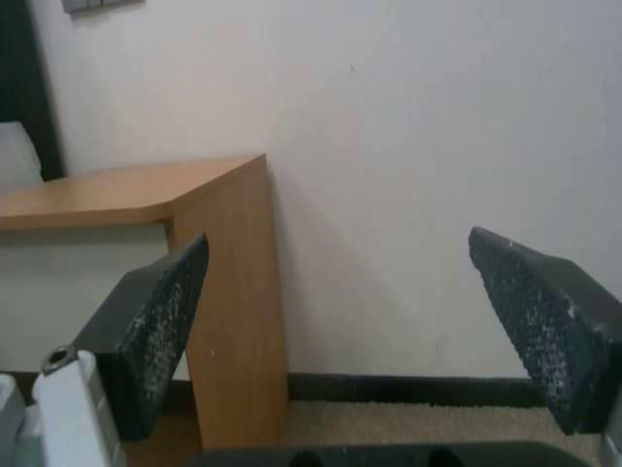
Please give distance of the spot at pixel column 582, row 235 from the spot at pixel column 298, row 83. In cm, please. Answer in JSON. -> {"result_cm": 56.7}
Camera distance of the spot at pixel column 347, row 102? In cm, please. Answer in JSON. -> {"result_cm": 58.0}
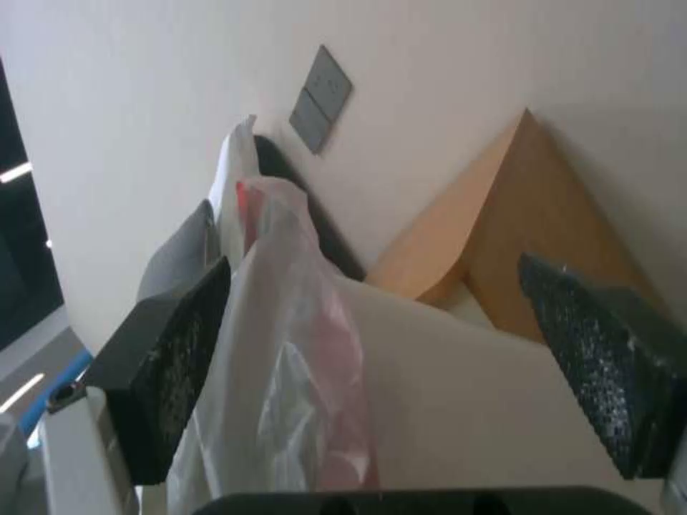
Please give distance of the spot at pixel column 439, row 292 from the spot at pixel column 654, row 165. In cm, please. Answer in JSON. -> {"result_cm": 39.5}
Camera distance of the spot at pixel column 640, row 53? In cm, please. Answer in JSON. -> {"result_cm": 44.3}
